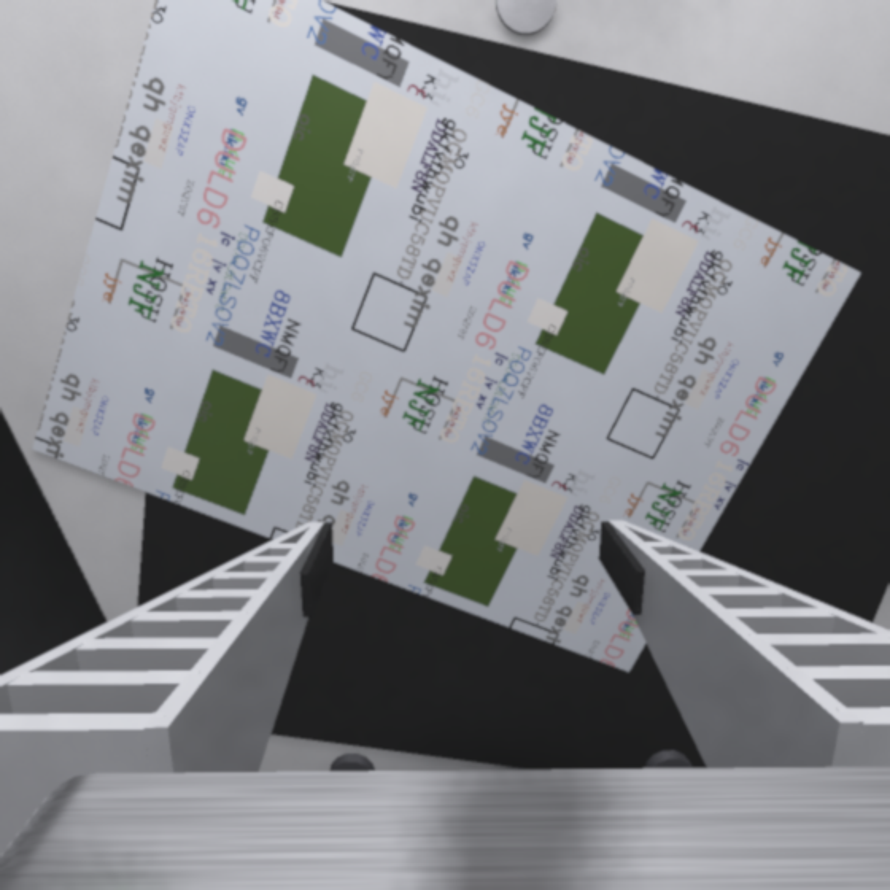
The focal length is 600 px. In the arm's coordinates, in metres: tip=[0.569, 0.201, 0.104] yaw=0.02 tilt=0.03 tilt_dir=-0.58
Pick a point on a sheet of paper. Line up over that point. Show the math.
Sheet of paper: pixel (418, 320)
Spot straight below the gripper: (450, 443)
Gap right in the image: about -0.014 m
Gap up in the image: about 0.053 m
Image right, in the arm's axes = (cos(yaw), sin(yaw)) = (cos(0.02), sin(0.02)) = (1.000, 0.020)
Image up, in the arm's axes = (-sin(yaw), cos(yaw)) = (-0.020, 1.000)
Move = gap right * image right + gap up * image up = -0.014 * (1.000, 0.020) + 0.053 * (-0.020, 1.000) = (-0.015, 0.053) m
Target = tip + move = (0.569, 0.201) + (-0.015, 0.053) = (0.554, 0.254) m
Length of the move = sqrt((-0.015)^2 + 0.053^2) = 0.055 m
Already lined up (within 0.02 m)? 0.055 >= 0.02, so no
